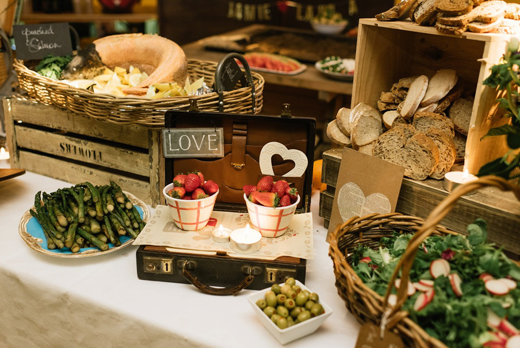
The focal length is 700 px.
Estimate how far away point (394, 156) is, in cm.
144.3
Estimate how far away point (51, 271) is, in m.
1.393
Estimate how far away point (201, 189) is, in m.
1.401
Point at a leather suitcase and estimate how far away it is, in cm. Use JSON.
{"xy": [232, 198], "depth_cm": 152.3}
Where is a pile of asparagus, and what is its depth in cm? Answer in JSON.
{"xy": [86, 216], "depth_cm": 147.0}
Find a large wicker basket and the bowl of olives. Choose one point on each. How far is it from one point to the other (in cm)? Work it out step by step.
Large wicker basket: pixel (138, 105), depth ~ 151.7 cm
Bowl of olives: pixel (290, 310), depth ~ 122.2 cm
Offset in the image plane ~ 49.8 cm
Depth offset = 151.7 - 122.2 = 29.5 cm
Total distance = sqrt(offset in the image plane**2 + depth offset**2) = sqrt(49.8**2 + 29.5**2) = 57.9 cm
